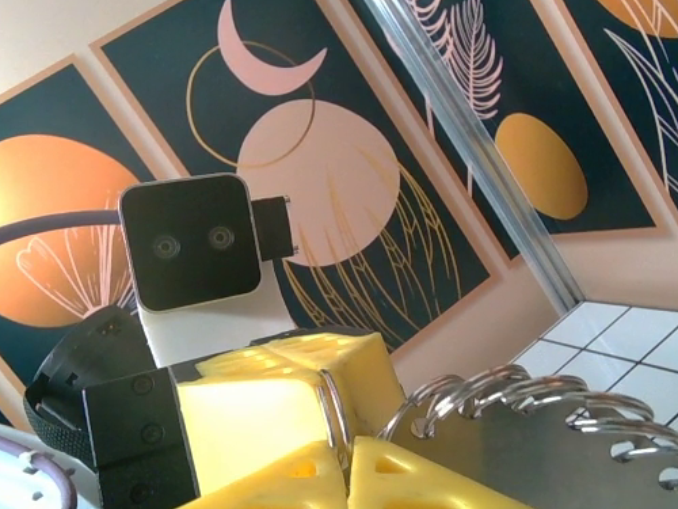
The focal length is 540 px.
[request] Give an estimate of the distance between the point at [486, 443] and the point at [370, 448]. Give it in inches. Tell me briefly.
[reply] They're about 1.3 in apart.
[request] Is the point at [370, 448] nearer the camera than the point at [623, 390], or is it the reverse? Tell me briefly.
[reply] The point at [370, 448], I think.
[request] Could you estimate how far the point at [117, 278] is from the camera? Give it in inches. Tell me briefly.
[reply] Looks like 29.5 in.
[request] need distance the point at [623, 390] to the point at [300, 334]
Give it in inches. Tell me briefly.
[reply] That's roughly 23.0 in.
